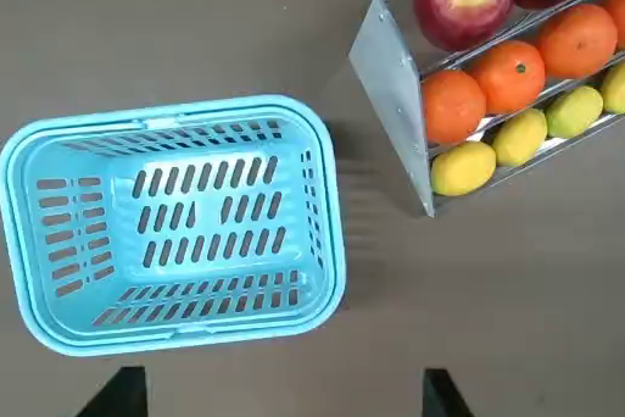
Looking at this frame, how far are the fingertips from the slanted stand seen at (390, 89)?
40 centimetres

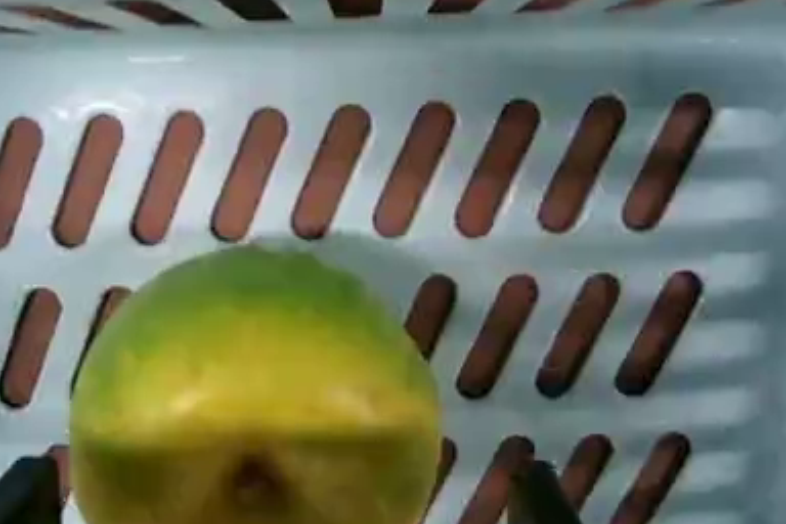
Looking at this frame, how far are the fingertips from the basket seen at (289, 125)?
9 centimetres

